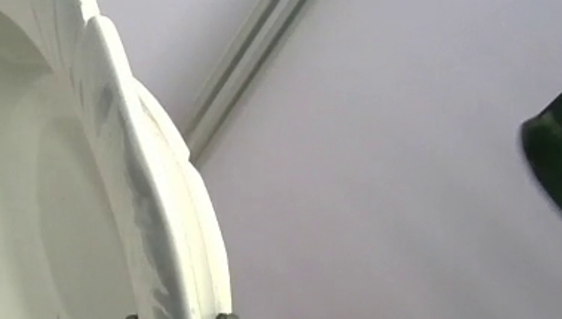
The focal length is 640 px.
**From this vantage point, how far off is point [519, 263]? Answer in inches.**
About 18.0 inches.

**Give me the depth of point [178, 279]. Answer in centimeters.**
About 10.3 centimeters.

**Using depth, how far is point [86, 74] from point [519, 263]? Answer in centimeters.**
About 40.6 centimeters.

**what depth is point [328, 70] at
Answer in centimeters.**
About 57.2 centimeters.

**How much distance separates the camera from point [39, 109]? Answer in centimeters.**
About 18.3 centimeters.

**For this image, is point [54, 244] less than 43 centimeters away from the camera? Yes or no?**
Yes.

